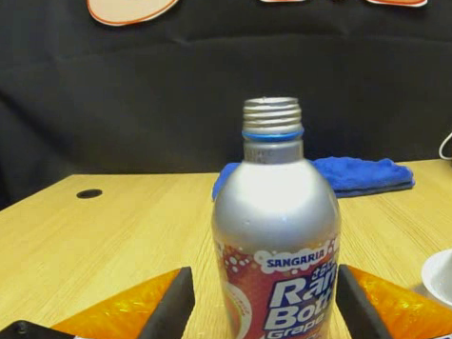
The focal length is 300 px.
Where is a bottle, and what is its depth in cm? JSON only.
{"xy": [276, 222], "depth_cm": 11.1}
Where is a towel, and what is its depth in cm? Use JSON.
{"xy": [360, 176], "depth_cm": 47.7}
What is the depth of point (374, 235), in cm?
32.2
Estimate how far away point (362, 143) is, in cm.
58.8
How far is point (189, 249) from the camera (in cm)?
31.7
